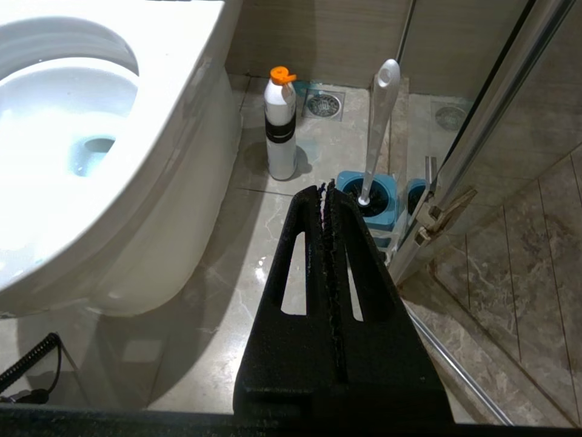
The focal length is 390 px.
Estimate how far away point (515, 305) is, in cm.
71.8
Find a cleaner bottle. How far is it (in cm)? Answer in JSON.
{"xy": [279, 91], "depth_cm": 68.1}
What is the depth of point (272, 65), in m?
1.01
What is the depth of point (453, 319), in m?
0.68
